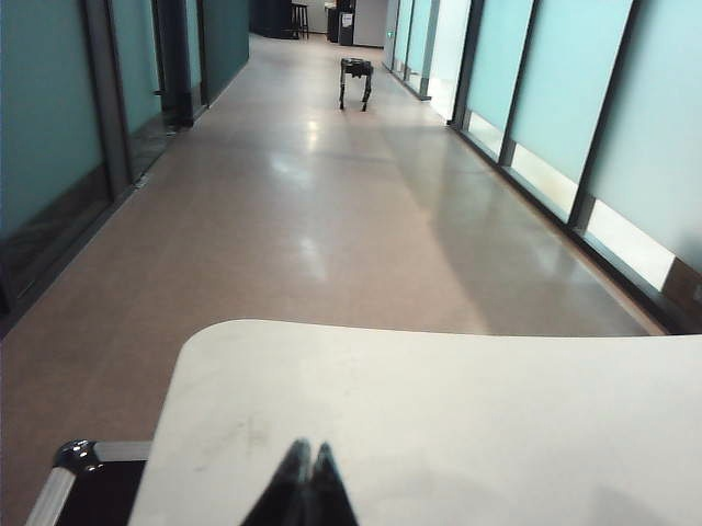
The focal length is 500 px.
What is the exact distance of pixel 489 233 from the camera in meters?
2.51

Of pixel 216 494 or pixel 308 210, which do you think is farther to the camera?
pixel 308 210

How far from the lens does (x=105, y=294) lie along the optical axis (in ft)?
5.77

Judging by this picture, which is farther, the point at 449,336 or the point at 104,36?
the point at 104,36

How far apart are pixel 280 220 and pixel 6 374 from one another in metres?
1.33

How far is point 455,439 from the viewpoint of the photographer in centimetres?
32.0

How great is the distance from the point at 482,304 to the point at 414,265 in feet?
1.18

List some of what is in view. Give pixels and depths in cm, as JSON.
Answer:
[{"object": "corridor floor", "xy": [330, 219], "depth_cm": 251.2}, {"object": "plain matte white tabletop", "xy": [461, 416], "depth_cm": 33.9}]

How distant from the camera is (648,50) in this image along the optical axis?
2.00 meters

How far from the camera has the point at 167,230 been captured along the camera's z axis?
2.24 meters

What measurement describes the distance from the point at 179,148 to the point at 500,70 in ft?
7.42

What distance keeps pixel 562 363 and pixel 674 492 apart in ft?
0.40

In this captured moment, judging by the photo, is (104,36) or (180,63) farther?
(180,63)

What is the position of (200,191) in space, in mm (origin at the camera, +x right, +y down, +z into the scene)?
(-866, -397, 2699)

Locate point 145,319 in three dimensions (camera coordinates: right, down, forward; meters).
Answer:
(-0.710, 0.182, 1.653)

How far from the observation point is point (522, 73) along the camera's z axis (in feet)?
10.30

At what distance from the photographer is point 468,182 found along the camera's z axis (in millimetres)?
3230

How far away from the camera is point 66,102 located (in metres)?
1.88
